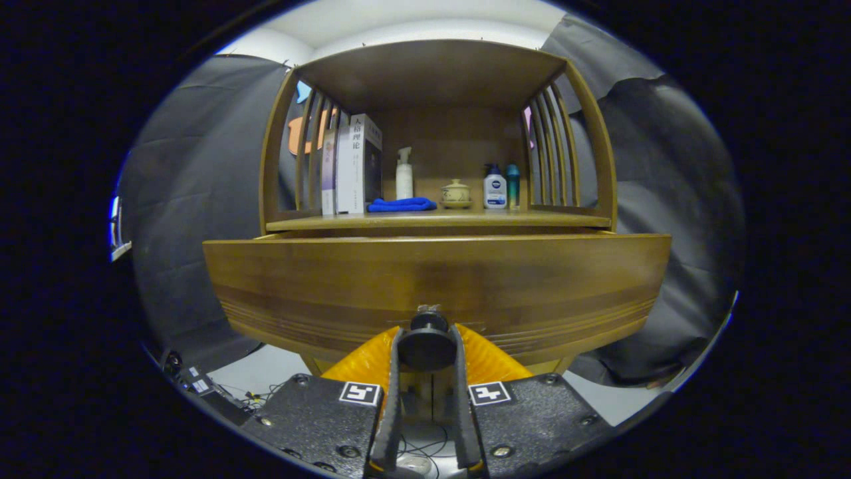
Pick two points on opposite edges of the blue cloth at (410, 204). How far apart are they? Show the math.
Actual span ≈ 14.7 cm
Endpoints: (369, 205), (435, 204)
Apparent span = sqrt((435 - 369)^2 + (205 - 204)^2) = 66 px
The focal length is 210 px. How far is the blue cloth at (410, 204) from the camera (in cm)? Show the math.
Depth = focal length * actual span / apparent span = 210 * 14.7 / 66 = 46.8 cm
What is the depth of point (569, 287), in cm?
13.7
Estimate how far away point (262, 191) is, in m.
0.25
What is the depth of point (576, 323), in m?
0.14
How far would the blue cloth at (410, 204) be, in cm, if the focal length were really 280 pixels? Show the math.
Depth = focal length * actual span / apparent span = 280 * 14.7 / 66 = 62.4 cm
